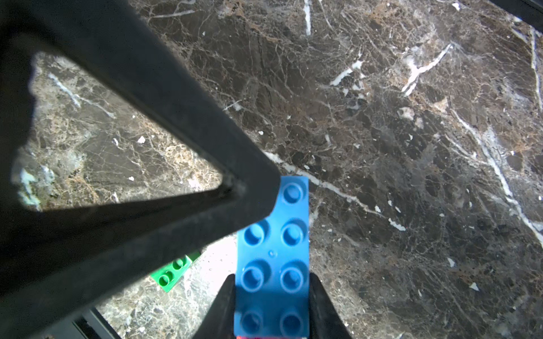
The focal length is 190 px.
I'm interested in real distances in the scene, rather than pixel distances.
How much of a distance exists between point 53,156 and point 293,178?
0.809 ft

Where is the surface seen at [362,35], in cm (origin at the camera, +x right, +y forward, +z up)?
(9.7, 19.7, 13.4)

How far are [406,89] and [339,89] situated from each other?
68mm

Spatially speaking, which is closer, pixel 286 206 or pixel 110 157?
pixel 286 206

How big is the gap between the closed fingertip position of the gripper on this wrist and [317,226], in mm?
96

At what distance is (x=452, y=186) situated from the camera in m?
0.18

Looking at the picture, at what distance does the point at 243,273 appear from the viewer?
0.08 m

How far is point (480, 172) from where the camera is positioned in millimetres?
185

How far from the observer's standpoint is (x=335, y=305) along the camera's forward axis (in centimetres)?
17.4

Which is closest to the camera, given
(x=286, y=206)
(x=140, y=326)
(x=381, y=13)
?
(x=286, y=206)

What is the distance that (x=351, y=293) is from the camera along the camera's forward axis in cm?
17.5

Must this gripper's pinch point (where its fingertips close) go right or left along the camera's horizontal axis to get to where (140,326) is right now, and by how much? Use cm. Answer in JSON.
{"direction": "left", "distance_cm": 11.7}

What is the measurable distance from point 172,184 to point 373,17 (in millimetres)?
260

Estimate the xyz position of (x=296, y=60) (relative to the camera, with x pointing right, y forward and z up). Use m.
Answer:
(0.028, 0.195, 0.109)

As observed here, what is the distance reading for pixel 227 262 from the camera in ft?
0.58

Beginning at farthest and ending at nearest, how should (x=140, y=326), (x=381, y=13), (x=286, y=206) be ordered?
1. (x=381, y=13)
2. (x=140, y=326)
3. (x=286, y=206)

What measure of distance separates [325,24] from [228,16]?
102 mm

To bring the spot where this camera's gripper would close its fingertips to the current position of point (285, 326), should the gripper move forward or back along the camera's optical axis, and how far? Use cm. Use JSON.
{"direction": "back", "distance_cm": 2.1}

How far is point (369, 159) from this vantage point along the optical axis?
186mm

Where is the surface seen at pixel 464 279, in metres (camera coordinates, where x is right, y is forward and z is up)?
(0.181, 0.176, -0.091)

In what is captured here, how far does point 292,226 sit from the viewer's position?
78 mm

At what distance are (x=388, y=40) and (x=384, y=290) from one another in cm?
23.0

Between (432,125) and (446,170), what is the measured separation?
43 mm

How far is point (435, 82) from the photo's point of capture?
19.3 centimetres

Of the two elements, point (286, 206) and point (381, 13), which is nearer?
point (286, 206)

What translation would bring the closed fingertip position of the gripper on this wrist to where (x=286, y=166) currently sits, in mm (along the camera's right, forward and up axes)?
(16, 90, 57)

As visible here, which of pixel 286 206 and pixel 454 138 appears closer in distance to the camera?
pixel 286 206
